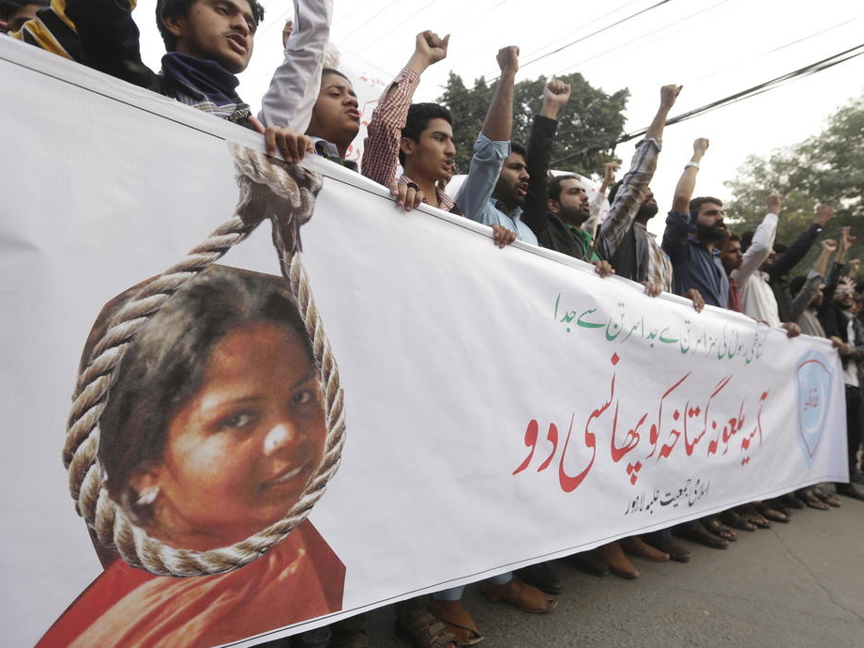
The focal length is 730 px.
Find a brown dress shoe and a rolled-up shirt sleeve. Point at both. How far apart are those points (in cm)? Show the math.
Brown dress shoe: pixel (519, 596), depth ~ 229.2 cm
Rolled-up shirt sleeve: pixel (387, 128), depth ~ 223.2 cm
Difference across the image ~ 150.7 cm
Depth difference = 229.2 - 223.2 = 6.0 cm
Total distance = sqrt(difference across the image**2 + depth difference**2) = sqrt(150.7**2 + 6.0**2) = 150.8 cm
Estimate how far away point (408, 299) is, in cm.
183.3
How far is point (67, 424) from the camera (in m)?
1.294
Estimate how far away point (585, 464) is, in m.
2.308
